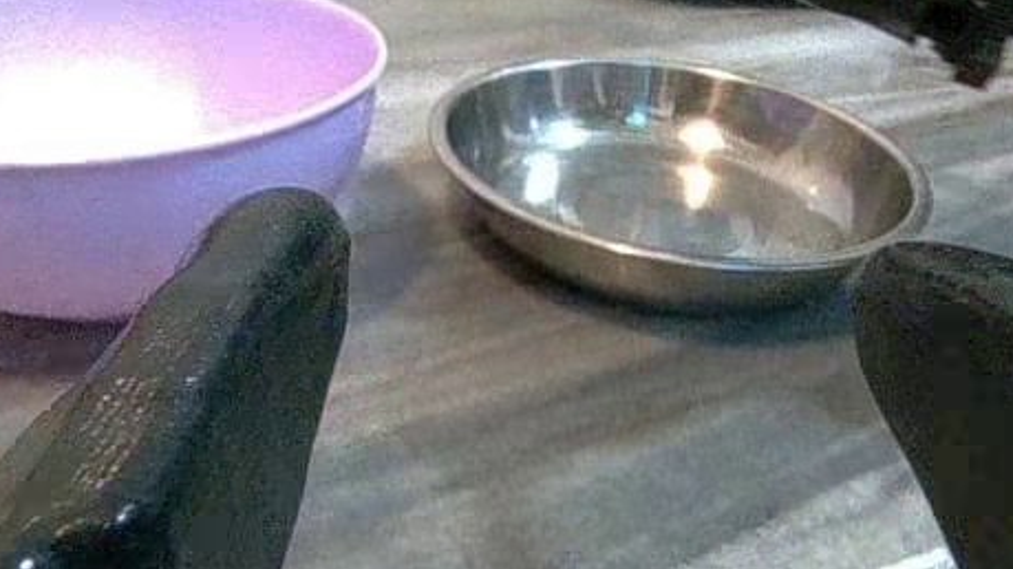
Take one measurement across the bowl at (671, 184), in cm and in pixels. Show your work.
True size ≈ 14.5 cm
Edge pixels: (456, 179), (930, 192)
Apparent size = √((930 − 456)² + (192 − 179)²) = 474 px
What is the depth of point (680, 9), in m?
0.562
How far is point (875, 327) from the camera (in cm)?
10.2
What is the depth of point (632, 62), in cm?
33.2
